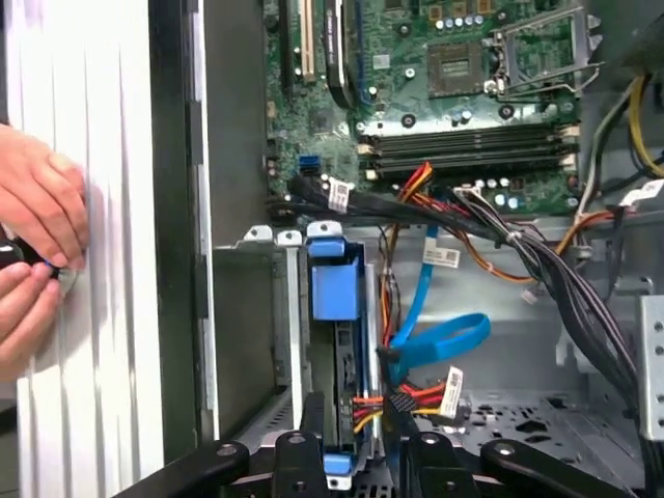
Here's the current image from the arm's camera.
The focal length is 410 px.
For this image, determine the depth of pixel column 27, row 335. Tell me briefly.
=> About 371 mm from the camera.
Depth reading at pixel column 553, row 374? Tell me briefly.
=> Looks like 324 mm.
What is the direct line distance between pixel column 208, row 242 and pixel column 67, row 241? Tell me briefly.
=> Best guess: 258 mm.
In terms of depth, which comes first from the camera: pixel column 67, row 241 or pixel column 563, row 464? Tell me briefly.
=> The closer one is pixel column 563, row 464.
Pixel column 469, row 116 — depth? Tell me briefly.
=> Close to 316 mm.
